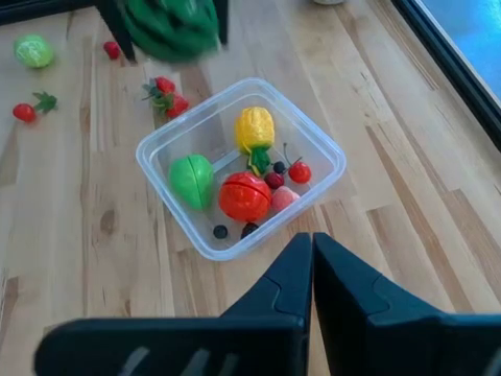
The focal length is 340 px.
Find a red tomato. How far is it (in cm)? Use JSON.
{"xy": [244, 191], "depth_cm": 35.0}
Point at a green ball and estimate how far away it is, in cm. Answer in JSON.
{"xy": [32, 51], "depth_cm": 49.0}
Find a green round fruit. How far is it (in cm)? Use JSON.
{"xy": [190, 170], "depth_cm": 37.1}
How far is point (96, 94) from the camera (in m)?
0.484
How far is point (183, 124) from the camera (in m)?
0.428
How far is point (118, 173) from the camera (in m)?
0.420
